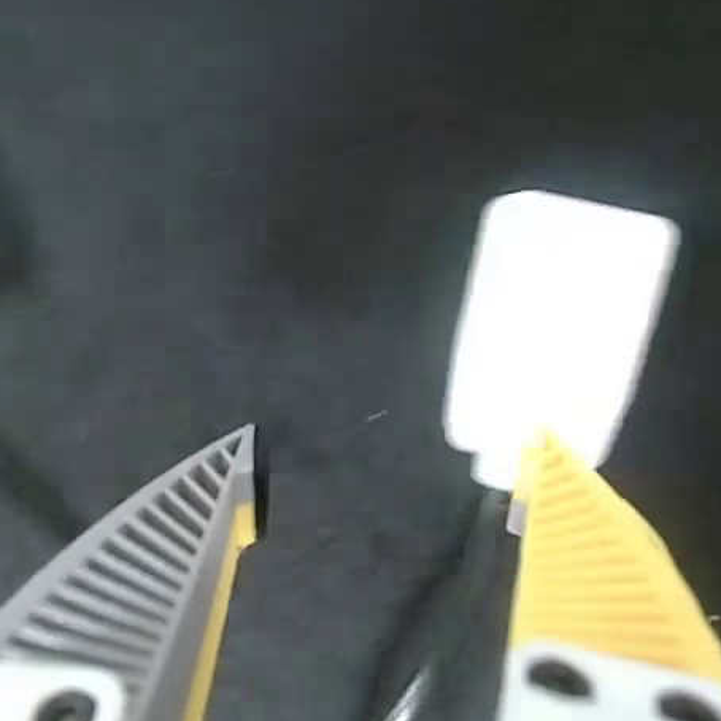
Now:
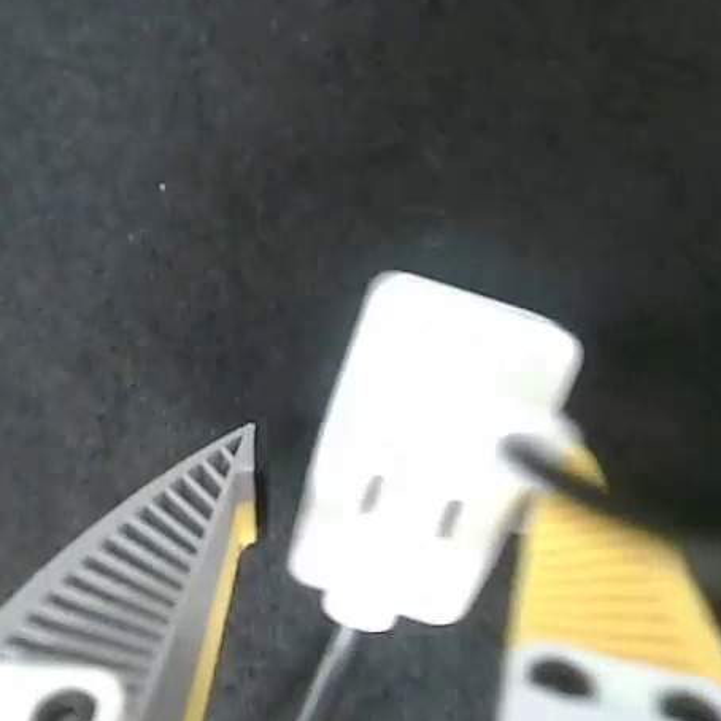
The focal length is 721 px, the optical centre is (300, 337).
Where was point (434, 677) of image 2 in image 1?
hidden
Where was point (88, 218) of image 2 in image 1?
[218, 199]
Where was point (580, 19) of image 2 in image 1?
[610, 1]
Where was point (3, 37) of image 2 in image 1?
[147, 62]
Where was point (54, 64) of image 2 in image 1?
[187, 80]
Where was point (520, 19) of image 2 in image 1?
[560, 6]
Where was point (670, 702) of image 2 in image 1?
on the gripper
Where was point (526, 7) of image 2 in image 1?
out of view
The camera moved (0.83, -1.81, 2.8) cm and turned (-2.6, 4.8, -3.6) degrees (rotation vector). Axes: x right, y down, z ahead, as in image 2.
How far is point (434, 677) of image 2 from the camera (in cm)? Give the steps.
In image 1: hidden, so can't triangulate
Estimated depth ≈ 13.7 cm
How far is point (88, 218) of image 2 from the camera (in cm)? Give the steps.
In image 1: (218, 199)
Lens distortion: small
Corrected for the turn = (218, 199) rotated by (2.6, -4.8, 3.6) degrees = (165, 156)
Shift in x = 165 - 88 = 77 px
Pixels from centre = 165 - 300 = -135 px
Depth = (focal length · move right - pixels from centre · move ahead) / shift = (721 · 0.83 - (-135) · 2.8) / 77 = (598.43 - (-378)) / 77 = 976.43 / 77 = 12.7 cm
